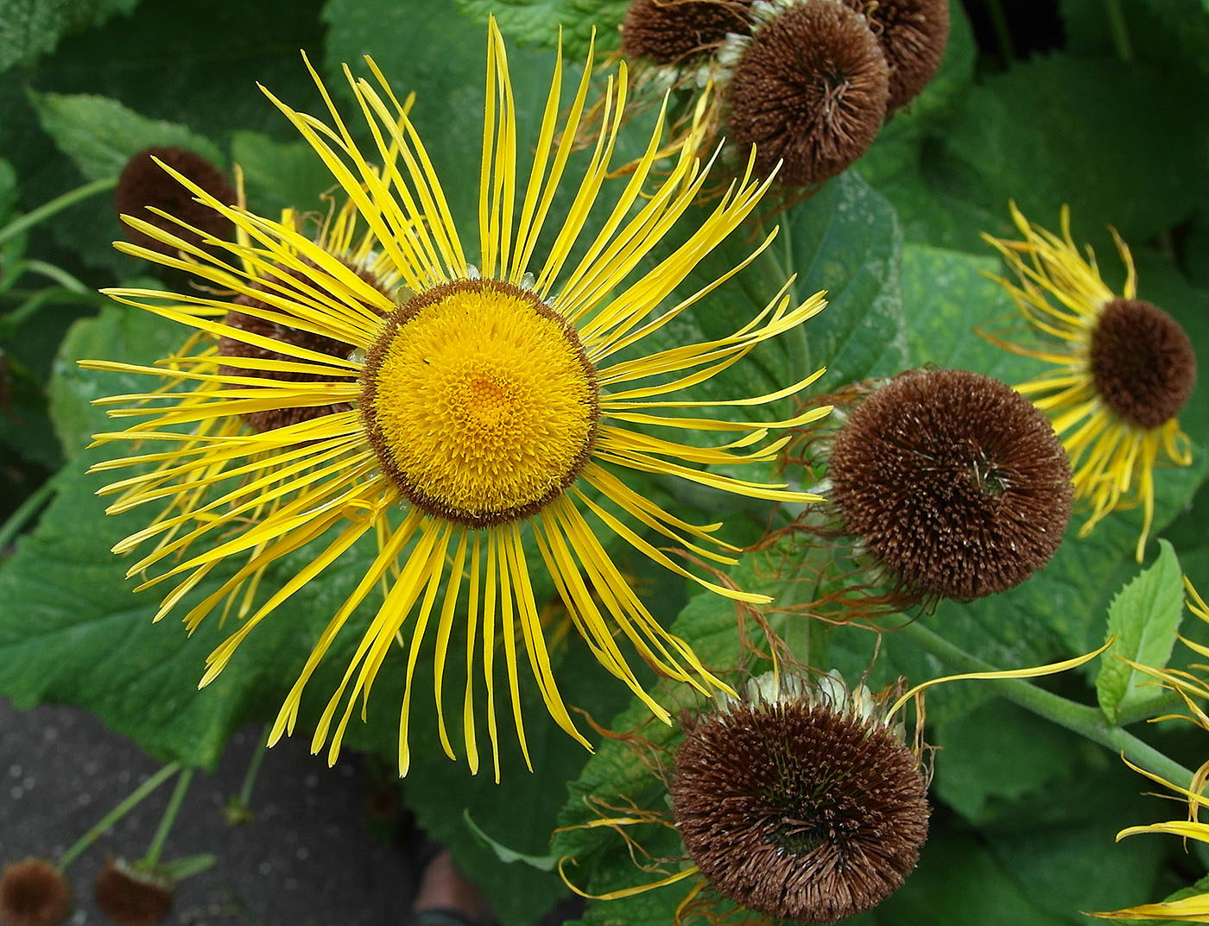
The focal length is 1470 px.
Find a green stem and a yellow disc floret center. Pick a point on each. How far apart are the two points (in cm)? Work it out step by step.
Green stem: pixel (1055, 708), depth ≈ 24.4 cm
Yellow disc floret center: pixel (480, 403), depth ≈ 21.2 cm
Gap across the image ≈ 10.5 cm
Depth gap = 24.4 - 21.2 = 3.2 cm
Distance = sqrt(gap across the image^2 + depth gap^2) = sqrt(10.5^2 + 3.2^2) = 11.0 cm
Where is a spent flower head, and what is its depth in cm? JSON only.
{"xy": [1099, 370], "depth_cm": 31.0}
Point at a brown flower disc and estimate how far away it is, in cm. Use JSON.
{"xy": [952, 484], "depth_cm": 22.3}
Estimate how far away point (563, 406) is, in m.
0.22
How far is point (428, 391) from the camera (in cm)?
21.4
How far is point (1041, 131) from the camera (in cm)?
40.5
